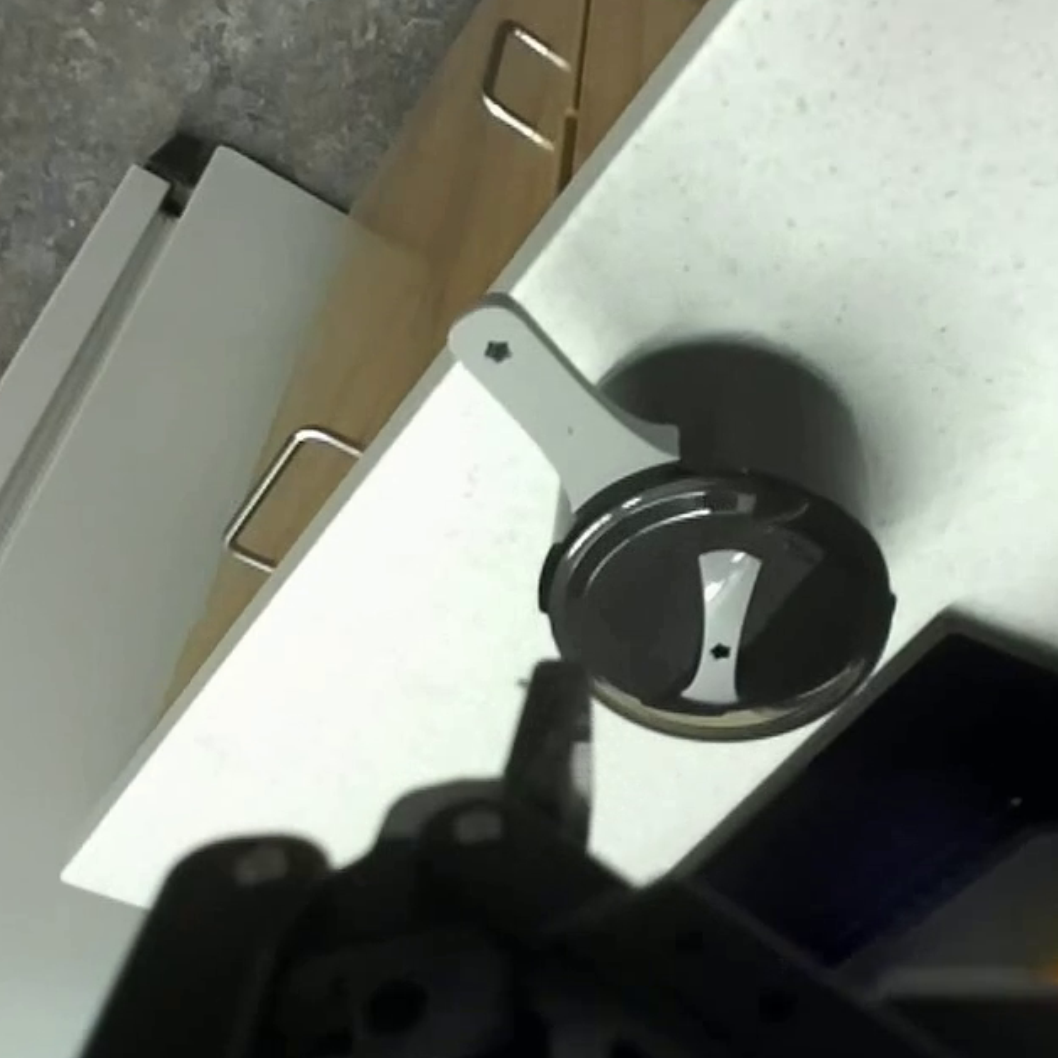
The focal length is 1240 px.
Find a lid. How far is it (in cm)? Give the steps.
Pixel: (716, 593)
Opposite edges: (541, 591), (890, 620)
Span in pixels = sqrt((890 - 541)**2 + (620 - 591)**2) = 350 px
Actual span ~ 11.6 cm
Depth = focal length * actual span / span in pixels = 1240 * 11.6 / 350 = 41.1 cm
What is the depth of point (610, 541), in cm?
36.9
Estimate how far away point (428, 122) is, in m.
0.985
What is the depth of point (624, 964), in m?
0.089
